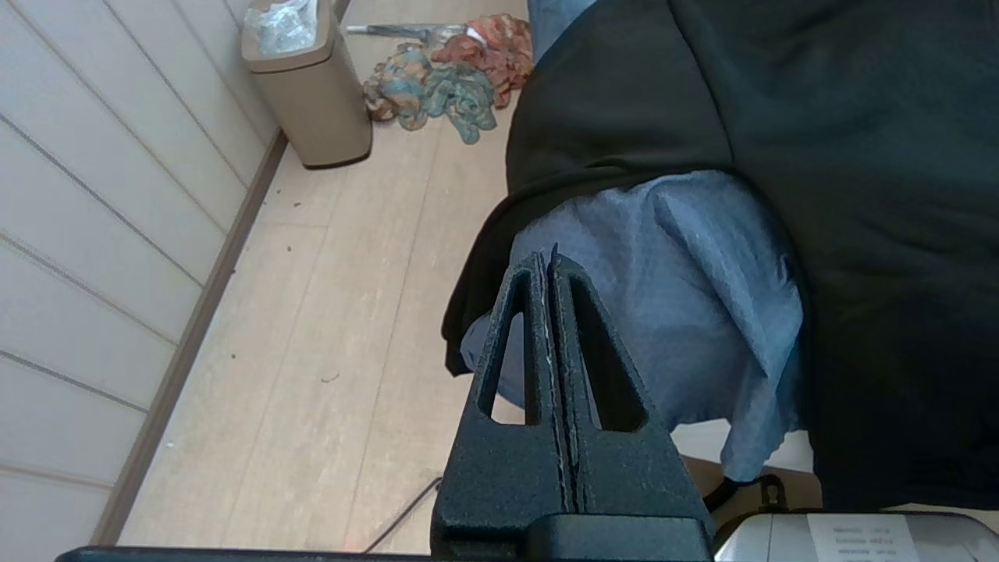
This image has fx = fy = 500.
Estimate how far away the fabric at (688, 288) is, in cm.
36.2
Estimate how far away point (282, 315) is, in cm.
102.1
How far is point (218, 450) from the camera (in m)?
0.891
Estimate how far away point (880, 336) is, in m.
0.306
